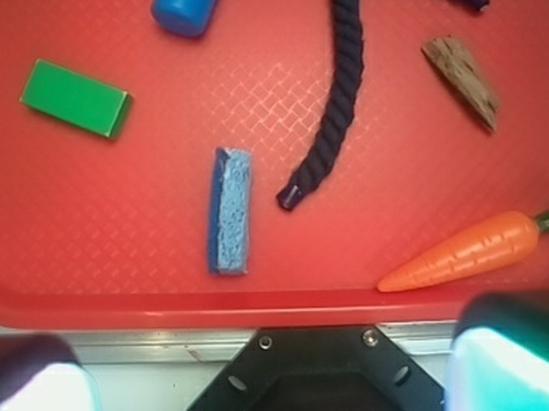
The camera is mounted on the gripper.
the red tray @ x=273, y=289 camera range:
29 cm
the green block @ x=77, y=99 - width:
3 cm
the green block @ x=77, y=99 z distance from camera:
29 cm
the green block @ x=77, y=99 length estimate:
6 cm
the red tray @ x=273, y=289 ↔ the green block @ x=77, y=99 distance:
16 cm
